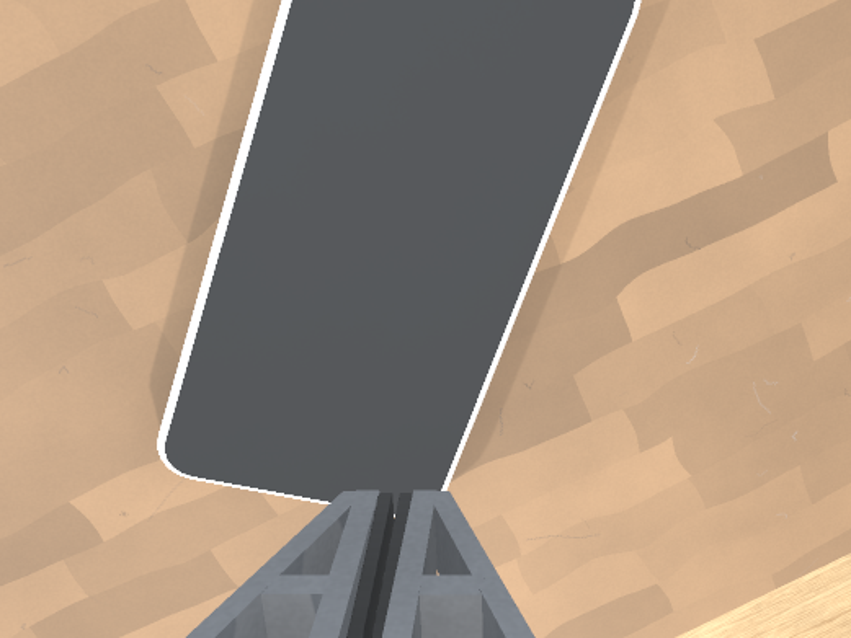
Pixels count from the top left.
sideways offset the phone @ (392, 186) vs gripper
Use meters. To line the gripper up with the phone @ (392, 186), it needs to move 0.016 metres to the left.
How far does the TCP still need to travel forward to reach the level of the phone @ (392, 186)? Use meters. Ignoring sideways offset, the phone @ (392, 186) is ahead of the fingertips along the gripper's axis by 0.117 metres.
how far is the spot at pixel (528, 208) in front of gripper along the direction its pointing
Use meters. In the gripper's forward direction, the gap from the tips to the spot at pixel (528, 208) measures 0.123 metres.
left or right for the spot at pixel (528, 208) With the gripper as reference, the spot at pixel (528, 208) sits to the right.
